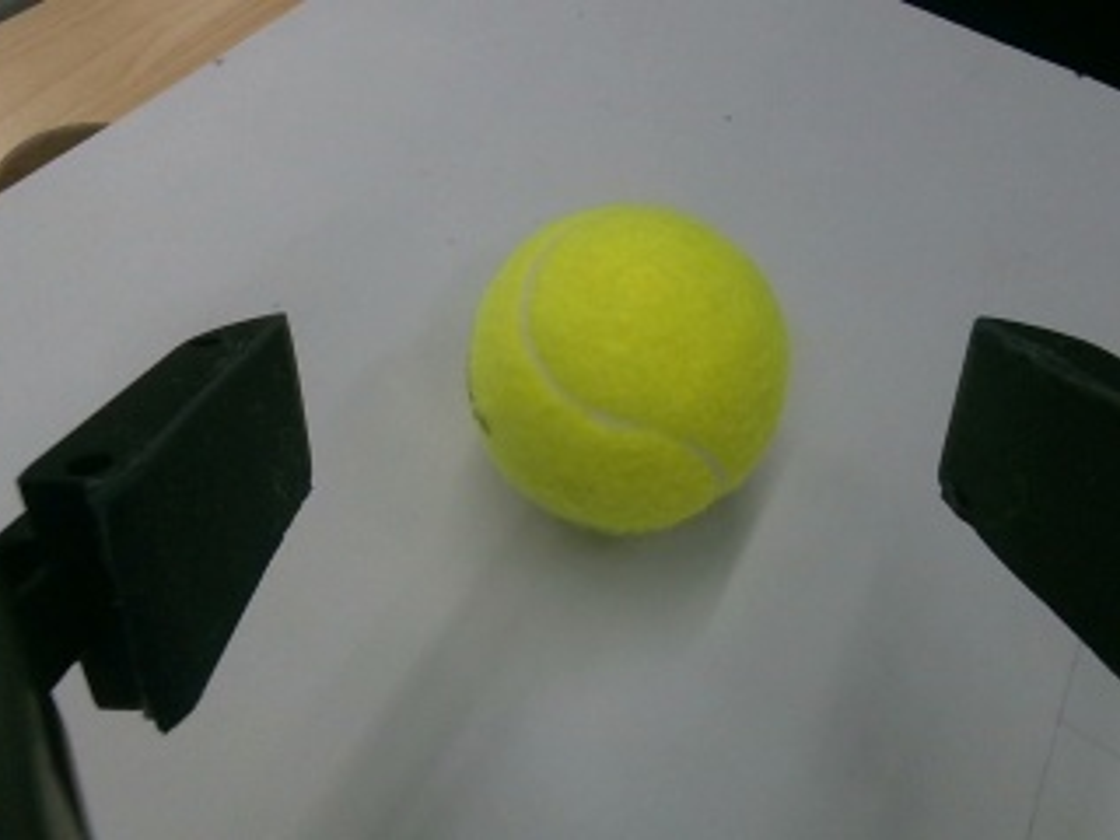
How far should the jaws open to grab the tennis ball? Approx. 6.0 cm
